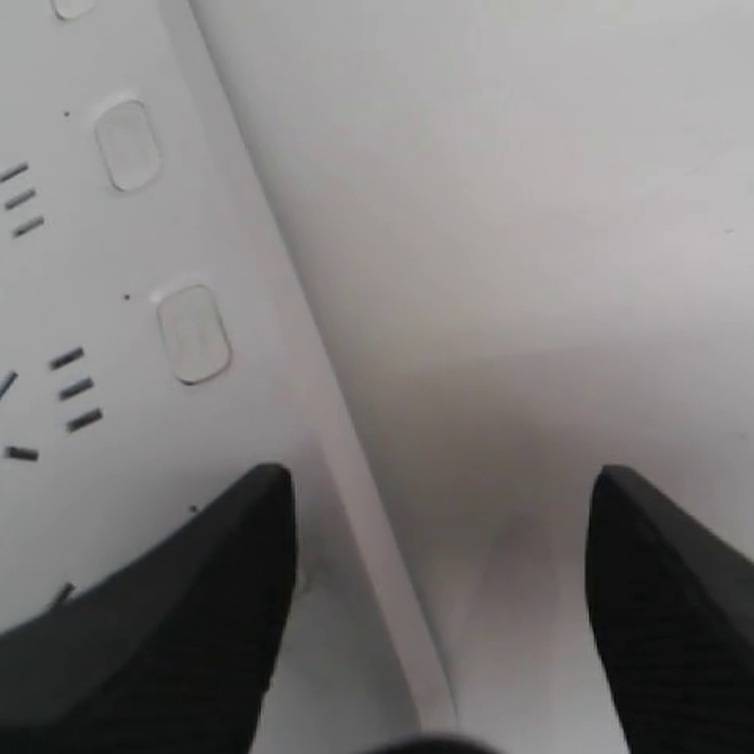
For alignment with the switch at (192, 333), the direction of travel is left.
The gripper's remaining advance to be level with the switch at (192, 333) is 3 cm.
